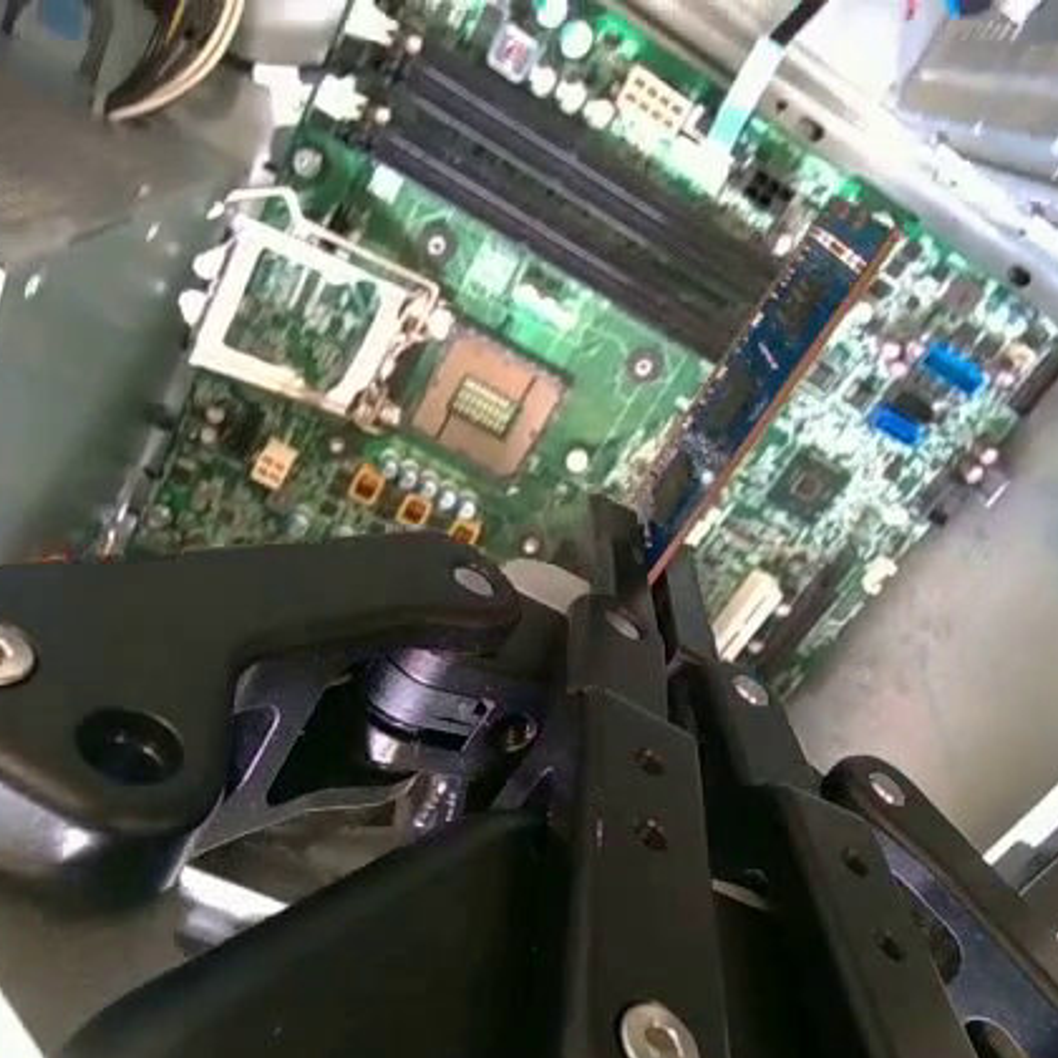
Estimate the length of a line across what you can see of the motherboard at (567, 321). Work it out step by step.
Physical span ≈ 25.9 cm
Edge pixels: (220, 248), (1018, 416)
Apparent span = √((1018 - 220)² + (416 - 248)²) = 815 px
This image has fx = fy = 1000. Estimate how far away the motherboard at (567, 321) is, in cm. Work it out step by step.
Depth = focal length × physical span / apparent span = 1000 × 25.9 / 815 = 31.8 cm
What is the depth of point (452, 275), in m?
0.31
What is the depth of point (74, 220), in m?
0.21
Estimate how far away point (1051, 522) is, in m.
0.31
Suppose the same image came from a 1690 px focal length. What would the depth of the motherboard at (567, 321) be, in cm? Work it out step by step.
Depth = focal length × physical span / apparent span = 1690 × 25.9 / 815 = 53.7 cm
